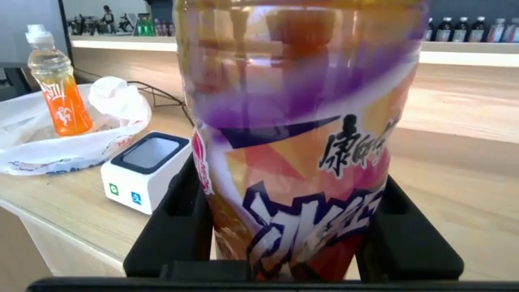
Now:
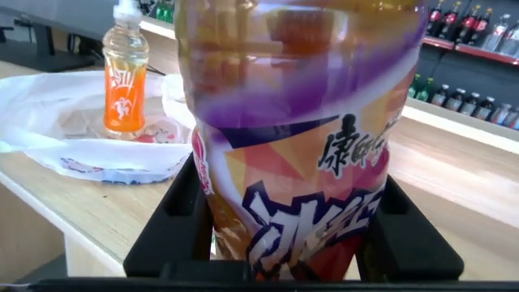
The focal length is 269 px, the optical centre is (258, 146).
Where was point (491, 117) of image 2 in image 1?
[485, 36]
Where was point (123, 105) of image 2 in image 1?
[64, 113]
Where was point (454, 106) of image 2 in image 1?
[442, 37]
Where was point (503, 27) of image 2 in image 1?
out of view
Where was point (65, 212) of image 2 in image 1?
[16, 200]
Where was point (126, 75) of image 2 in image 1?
[56, 88]
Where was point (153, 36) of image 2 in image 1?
[107, 52]
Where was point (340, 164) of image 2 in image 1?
on the gripper
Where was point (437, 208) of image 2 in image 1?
hidden
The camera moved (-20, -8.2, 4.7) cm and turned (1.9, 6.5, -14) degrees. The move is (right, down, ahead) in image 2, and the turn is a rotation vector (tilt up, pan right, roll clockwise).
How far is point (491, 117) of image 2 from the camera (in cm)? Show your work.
Same point in image 1: (485, 36)
Lens distortion: small
Corrected for the turn = (485, 36) rotated by (-1.9, -6.5, 14) degrees = (452, 104)
Shift in x = 452 − 491 = -39 px
Pixels from centre = 452 − 258 = 194 px
Depth = (focal length × move right − pixels from centre × move ahead) / shift = (269 × (-20) − 194 × 4.7) / (-39) = (-5380 − 911.8) / (-39) = -6291.8 / (-39) = 161.3 cm
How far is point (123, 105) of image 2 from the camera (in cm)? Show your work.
Same point in image 1: (64, 113)
Lens distortion: small
Corrected for the turn = (64, 113) rotated by (-1.9, -6.5, 14) degrees = (30, 66)
Shift in x = 30 − 123 = -93 px
Pixels from centre = 30 − 258 = -228 px
Depth = (focal length × move right − pixels from centre × move ahead) / shift = (269 × (-20) − (-228) × 4.7) / (-93) = (-5380 − (-1071.6)) / (-93) = -4308.4 / (-93) = 46.3 cm
